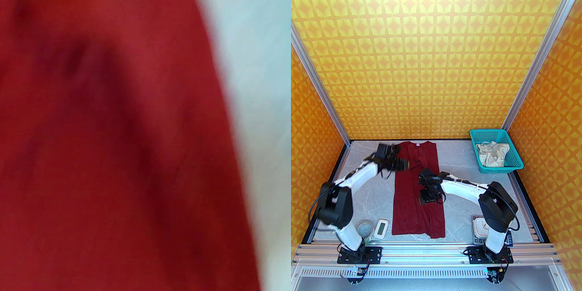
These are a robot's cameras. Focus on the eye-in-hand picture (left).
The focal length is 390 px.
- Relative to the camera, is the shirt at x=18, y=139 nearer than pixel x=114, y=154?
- Yes
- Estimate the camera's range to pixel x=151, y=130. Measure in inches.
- Roughly 10.8 in from the viewpoint.
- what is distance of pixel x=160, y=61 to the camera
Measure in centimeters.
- 29.0 cm.
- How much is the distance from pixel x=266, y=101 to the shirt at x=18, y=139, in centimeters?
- The distance is about 25.1 cm.
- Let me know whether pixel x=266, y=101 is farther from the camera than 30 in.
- No
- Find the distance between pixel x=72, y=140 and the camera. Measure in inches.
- 9.3 in or so.
